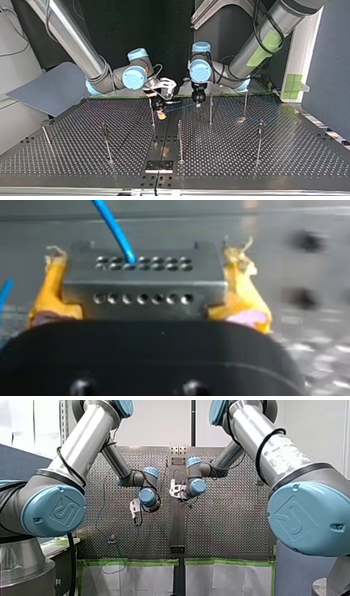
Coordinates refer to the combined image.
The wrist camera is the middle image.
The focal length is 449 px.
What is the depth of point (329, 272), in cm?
24.1
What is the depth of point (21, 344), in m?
0.083
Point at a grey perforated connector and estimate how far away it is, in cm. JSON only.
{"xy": [141, 287], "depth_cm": 11.4}
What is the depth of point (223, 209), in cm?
24.2
